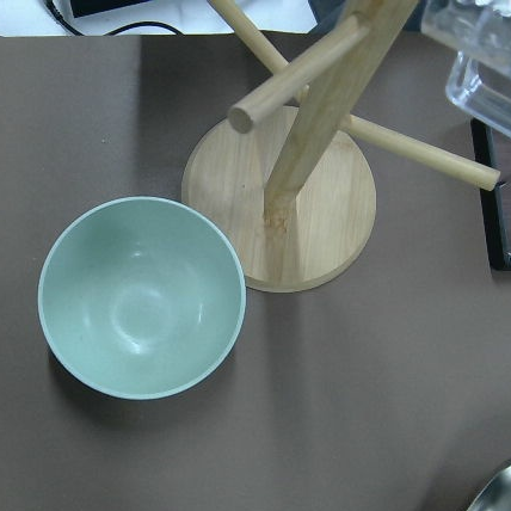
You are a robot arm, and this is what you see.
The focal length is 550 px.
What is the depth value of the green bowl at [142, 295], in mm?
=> 406 millimetres.
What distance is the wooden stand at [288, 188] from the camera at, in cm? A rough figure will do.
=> 38 centimetres.
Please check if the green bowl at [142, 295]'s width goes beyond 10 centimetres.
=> Yep.
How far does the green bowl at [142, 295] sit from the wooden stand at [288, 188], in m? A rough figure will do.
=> 0.13 metres.
